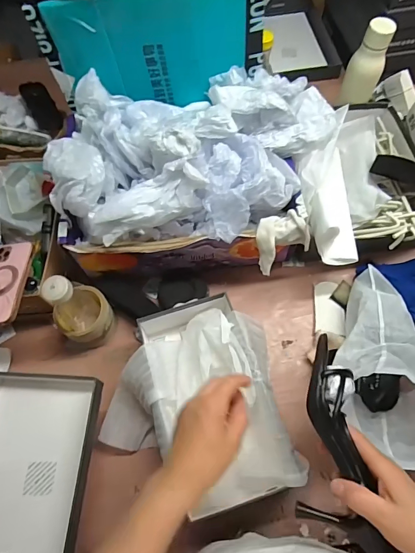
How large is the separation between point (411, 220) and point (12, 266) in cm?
67.6

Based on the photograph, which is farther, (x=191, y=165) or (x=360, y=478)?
(x=191, y=165)

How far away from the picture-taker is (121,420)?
0.59m

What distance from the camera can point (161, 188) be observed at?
1.856 feet

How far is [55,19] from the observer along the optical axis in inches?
22.01

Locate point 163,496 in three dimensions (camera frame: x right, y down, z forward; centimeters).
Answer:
(-4.0, 20.2, 33.9)

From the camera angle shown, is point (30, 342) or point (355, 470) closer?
point (355, 470)

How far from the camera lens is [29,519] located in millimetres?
481

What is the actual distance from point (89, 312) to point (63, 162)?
0.807 ft

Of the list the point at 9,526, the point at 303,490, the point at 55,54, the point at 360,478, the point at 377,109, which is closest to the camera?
the point at 360,478

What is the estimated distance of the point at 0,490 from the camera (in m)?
0.50

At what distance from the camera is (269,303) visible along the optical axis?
0.71m

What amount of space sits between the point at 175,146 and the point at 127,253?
18.8cm

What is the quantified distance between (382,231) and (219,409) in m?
0.45

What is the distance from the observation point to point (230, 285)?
732mm

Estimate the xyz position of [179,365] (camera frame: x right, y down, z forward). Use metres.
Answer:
(-0.044, 0.142, 0.595)

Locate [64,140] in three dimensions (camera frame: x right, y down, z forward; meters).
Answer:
(-0.235, -0.224, 0.611)

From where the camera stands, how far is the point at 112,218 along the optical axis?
55.7 centimetres

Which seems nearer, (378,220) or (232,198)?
(232,198)

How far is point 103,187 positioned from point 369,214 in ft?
1.48

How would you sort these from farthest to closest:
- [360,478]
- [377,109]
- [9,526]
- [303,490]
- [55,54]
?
[377,109], [55,54], [303,490], [9,526], [360,478]

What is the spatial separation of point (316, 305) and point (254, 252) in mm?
155

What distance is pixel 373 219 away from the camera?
65.7 cm
